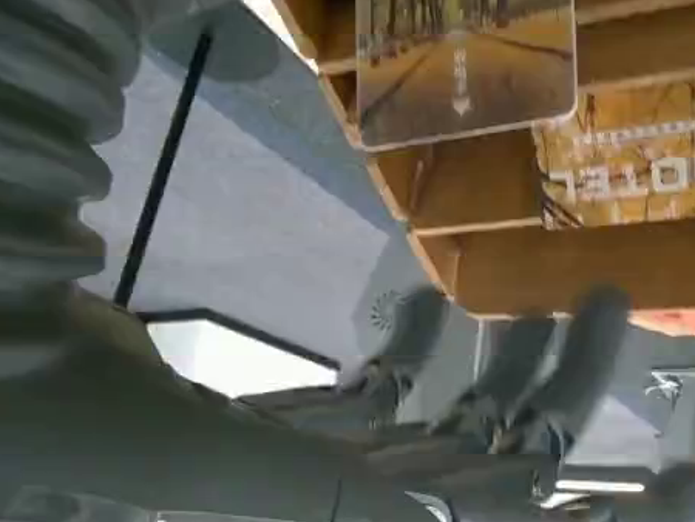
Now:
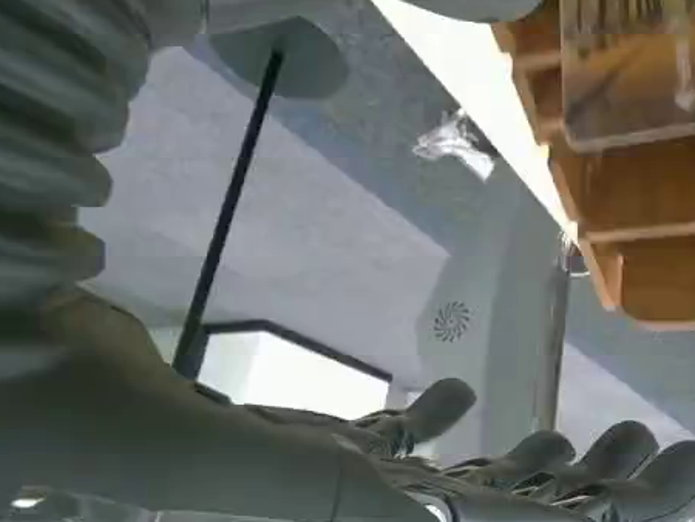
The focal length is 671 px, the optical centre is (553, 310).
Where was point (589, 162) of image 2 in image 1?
[419, 160]
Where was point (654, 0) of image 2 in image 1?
[436, 12]
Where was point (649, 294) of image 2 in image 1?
[480, 287]
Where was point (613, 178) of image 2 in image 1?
[438, 176]
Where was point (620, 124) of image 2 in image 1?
[406, 128]
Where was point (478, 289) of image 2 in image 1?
[414, 277]
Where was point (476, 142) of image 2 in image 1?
hidden
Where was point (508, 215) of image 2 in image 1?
hidden
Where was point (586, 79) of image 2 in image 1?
[376, 85]
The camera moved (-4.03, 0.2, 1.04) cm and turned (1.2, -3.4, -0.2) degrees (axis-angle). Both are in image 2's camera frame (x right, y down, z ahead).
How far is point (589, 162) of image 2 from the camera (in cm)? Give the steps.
Match in image 1: (419, 160)
Lens distortion: small
Without the rotation = (419, 160) rotated by (-1.2, 3.4, 0.2) degrees = (461, 176)
Disparity in x = 461 − 589 = -128 px
Pixels from centre = 461 − 553 = -92 px
Depth = (focal length × move right − pixels from centre × move ahead) / disparity = (671 × (-4.03) − (-92) × 1.04) / (-128) = (-2704.13 − (-95.68)) / (-128) = -2608.45 / (-128) = 20.4 cm
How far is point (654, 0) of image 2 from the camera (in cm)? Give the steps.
Match in image 1: (436, 12)
Lens distortion: small
Without the rotation = (436, 12) rotated by (-1.2, 3.4, 0.2) degrees = (479, 31)
Disparity in x = 479 − 654 = -175 px
Pixels from centre = 479 − 553 = -74 px
Depth = (focal length × move right − pixels from centre × move ahead) / disparity = (671 × (-4.03) − (-74) × 1.04) / (-175) = (-2704.13 − (-76.96)) / (-175) = -2627.17 / (-175) = 15.0 cm
